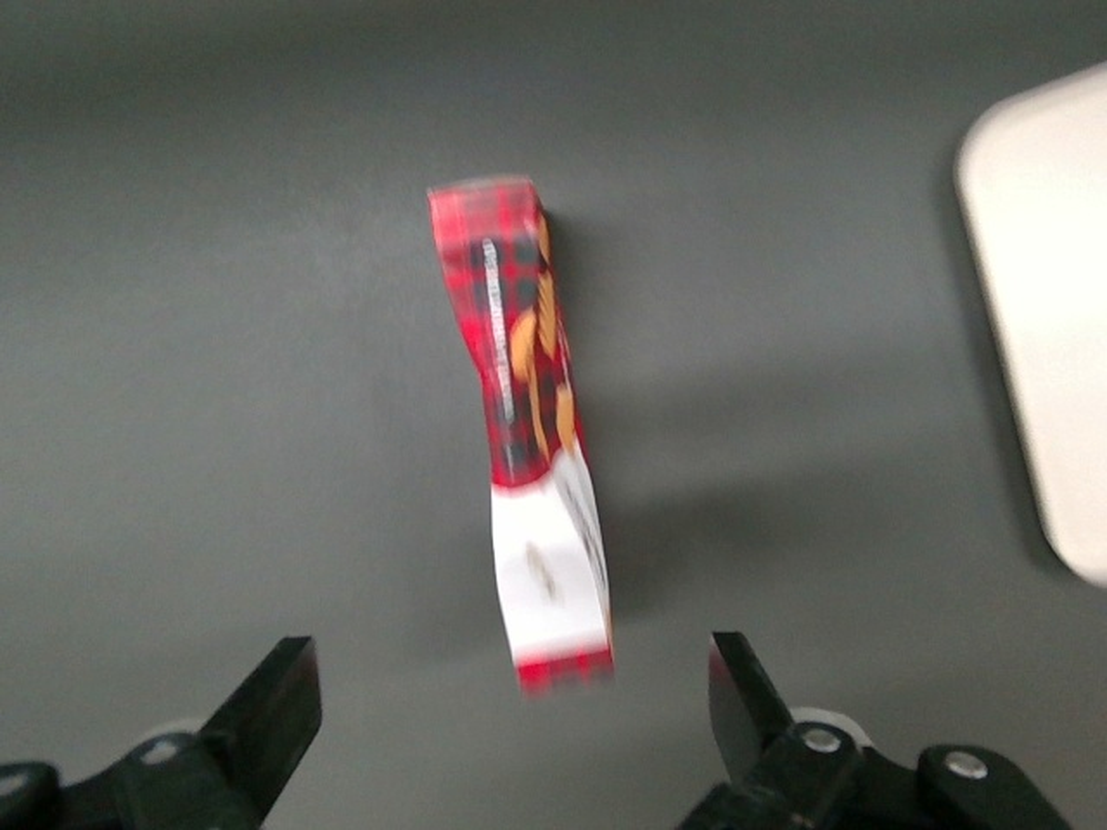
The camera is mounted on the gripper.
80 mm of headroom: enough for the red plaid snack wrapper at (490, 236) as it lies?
Nope

